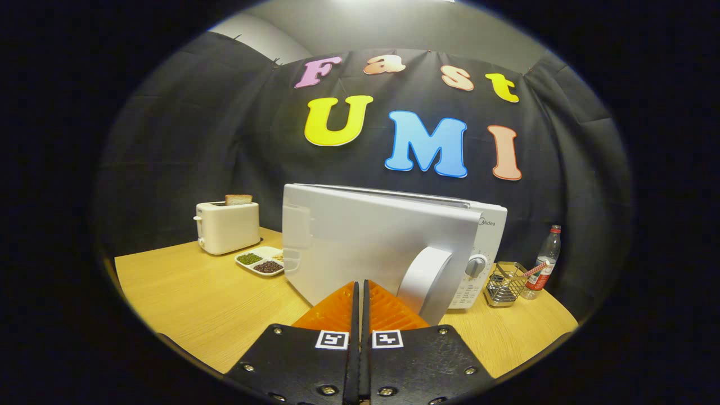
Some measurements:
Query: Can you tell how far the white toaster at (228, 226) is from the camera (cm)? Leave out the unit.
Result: 43.5
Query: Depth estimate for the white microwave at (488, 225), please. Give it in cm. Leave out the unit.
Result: 24.4
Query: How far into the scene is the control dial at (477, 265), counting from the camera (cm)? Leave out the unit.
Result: 24.8
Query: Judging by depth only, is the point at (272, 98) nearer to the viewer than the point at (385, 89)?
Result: No.
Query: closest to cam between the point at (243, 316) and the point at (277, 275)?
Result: point at (243, 316)
